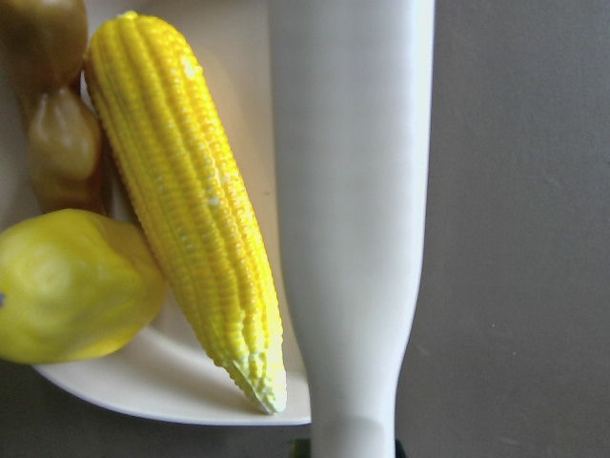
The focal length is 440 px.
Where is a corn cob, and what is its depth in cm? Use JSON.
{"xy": [153, 104], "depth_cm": 17.6}
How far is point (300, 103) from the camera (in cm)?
10.5
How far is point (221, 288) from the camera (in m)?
0.186
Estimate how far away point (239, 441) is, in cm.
25.7
